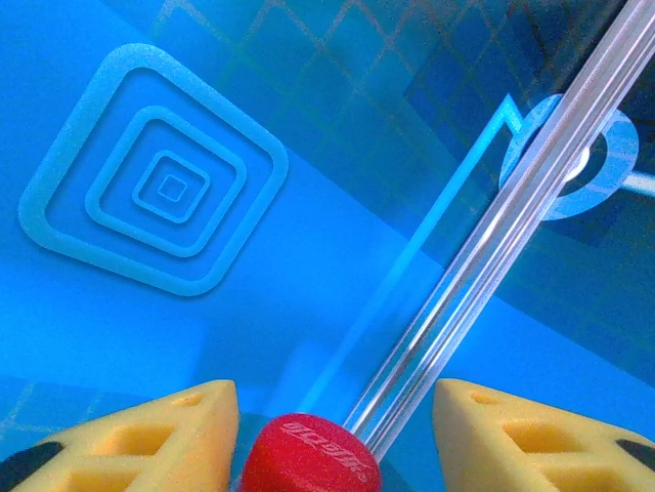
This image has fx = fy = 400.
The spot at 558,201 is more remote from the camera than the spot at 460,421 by 29.5cm.
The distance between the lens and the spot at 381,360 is 38.9cm.
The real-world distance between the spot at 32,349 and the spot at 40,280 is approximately 4.2cm.
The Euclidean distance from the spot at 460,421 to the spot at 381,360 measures 32.3cm.
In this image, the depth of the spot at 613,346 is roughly 30.3cm.
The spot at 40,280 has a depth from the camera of 20.5cm.
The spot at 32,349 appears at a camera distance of 21.5cm.
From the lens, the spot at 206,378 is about 28.7cm away.
